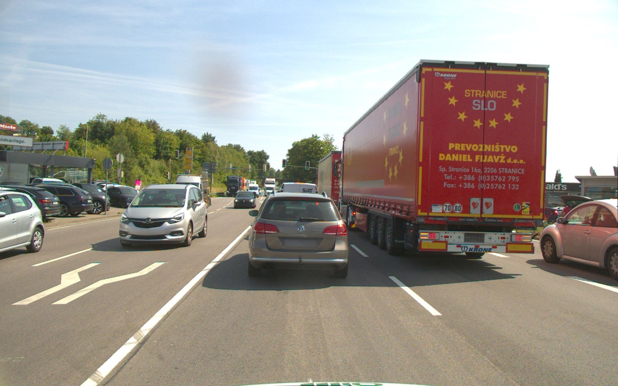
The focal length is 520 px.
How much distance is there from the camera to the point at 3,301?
703 centimetres

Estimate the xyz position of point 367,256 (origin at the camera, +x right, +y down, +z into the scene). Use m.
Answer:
(1.26, 1.52, 12.43)

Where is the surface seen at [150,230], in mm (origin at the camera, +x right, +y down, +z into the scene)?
(-4333, 1033, 13751)

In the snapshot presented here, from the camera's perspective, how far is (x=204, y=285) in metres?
8.21

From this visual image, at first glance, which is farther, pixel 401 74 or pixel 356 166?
pixel 356 166

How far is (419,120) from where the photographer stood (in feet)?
33.5

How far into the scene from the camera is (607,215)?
412 inches

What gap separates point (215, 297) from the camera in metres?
7.35

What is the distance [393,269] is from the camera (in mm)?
10415

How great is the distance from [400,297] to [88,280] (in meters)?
5.26

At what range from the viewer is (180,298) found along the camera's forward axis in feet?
23.6

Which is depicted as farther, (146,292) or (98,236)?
(98,236)

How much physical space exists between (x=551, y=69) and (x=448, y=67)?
6.66ft

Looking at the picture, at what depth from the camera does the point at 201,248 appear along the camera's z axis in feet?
44.2

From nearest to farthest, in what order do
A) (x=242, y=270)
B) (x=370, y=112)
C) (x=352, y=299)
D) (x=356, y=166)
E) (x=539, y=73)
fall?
1. (x=352, y=299)
2. (x=242, y=270)
3. (x=539, y=73)
4. (x=370, y=112)
5. (x=356, y=166)

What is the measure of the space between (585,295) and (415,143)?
4048 mm

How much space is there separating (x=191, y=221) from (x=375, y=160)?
5528mm

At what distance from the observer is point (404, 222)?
12.6 m

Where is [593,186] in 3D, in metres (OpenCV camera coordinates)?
(21.70, -0.23, 40.34)

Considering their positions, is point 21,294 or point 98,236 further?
point 98,236

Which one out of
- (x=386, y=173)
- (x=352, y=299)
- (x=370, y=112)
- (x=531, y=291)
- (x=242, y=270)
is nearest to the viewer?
(x=352, y=299)

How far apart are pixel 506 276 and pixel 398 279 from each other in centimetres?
224

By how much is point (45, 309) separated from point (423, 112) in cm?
716
